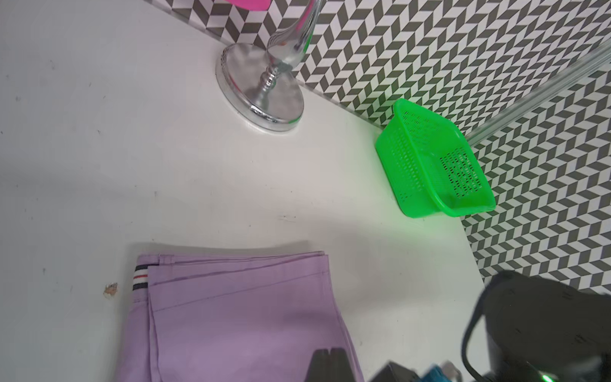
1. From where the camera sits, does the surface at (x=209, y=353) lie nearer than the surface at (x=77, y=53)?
Yes
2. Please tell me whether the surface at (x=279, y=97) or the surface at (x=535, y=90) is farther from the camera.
The surface at (x=535, y=90)
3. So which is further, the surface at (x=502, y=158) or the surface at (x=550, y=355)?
The surface at (x=502, y=158)
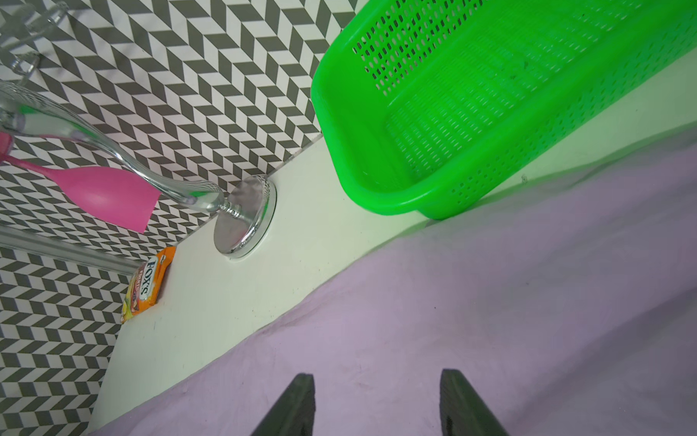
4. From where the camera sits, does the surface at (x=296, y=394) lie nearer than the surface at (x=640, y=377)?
Yes
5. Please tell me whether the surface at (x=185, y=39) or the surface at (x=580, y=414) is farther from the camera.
The surface at (x=185, y=39)
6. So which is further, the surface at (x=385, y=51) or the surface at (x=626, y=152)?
The surface at (x=385, y=51)
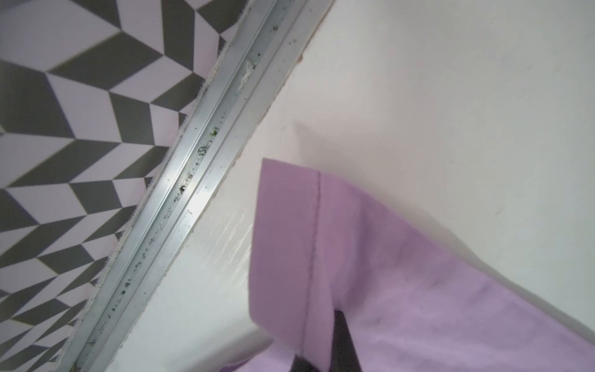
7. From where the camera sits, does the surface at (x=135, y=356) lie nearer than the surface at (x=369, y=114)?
No
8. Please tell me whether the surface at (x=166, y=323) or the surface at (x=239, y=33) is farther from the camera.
The surface at (x=166, y=323)
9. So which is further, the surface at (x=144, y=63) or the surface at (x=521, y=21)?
The surface at (x=144, y=63)
